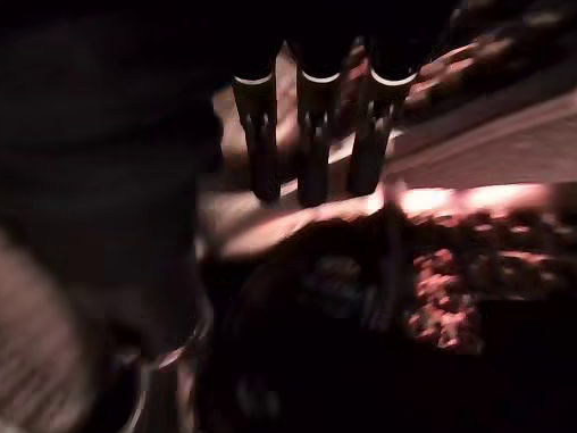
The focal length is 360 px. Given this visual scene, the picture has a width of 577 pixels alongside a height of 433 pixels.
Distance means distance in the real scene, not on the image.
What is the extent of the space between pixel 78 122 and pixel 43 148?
0.010m

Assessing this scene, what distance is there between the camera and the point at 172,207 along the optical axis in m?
0.091

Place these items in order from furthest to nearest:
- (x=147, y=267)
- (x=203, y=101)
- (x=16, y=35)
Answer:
(x=147, y=267) → (x=203, y=101) → (x=16, y=35)

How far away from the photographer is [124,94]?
0.064m

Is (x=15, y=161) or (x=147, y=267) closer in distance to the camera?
(x=15, y=161)

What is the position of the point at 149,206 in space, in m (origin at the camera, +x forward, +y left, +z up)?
(0.089, 0.035, 0.003)

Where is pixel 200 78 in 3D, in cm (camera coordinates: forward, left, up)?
(6.6, 1.6, 2.5)

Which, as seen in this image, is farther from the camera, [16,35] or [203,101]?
[203,101]

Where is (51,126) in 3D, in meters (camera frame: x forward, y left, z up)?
(0.065, 0.043, 0.016)

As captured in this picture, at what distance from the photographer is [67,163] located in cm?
7.2

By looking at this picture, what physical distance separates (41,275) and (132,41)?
0.360ft

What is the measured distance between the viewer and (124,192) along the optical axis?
3.31 inches

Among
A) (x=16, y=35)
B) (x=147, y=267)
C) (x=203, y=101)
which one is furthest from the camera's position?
(x=147, y=267)

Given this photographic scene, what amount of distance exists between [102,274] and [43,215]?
0.026 meters

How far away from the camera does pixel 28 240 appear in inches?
3.62

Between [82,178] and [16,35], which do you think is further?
[82,178]

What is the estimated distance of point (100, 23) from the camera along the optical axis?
54 mm

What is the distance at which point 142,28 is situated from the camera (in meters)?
0.056

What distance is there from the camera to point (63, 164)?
7.2cm

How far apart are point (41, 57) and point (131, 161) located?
2.5cm

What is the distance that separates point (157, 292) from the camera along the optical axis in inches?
4.43

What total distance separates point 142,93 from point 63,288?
92 millimetres

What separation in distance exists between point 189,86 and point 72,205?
0.137 feet
